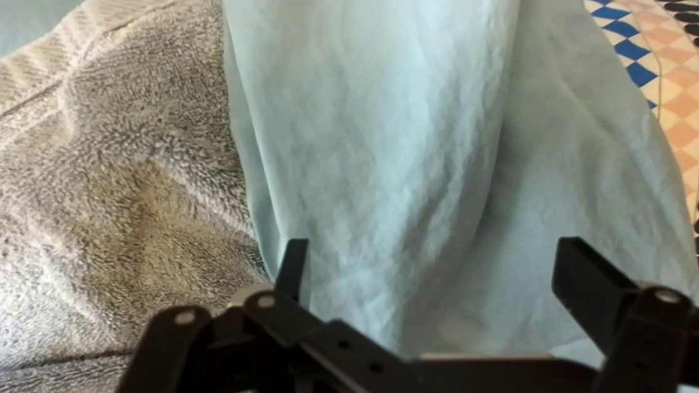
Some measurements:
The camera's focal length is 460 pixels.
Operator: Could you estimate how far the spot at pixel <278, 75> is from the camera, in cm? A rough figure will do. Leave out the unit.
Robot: 19
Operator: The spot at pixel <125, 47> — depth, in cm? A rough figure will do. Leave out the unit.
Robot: 20
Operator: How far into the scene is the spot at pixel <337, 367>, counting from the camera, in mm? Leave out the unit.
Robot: 85
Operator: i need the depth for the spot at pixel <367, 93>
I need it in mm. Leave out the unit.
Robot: 198
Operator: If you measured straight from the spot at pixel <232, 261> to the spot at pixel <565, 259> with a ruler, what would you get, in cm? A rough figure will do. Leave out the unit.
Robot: 18
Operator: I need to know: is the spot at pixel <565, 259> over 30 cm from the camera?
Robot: no
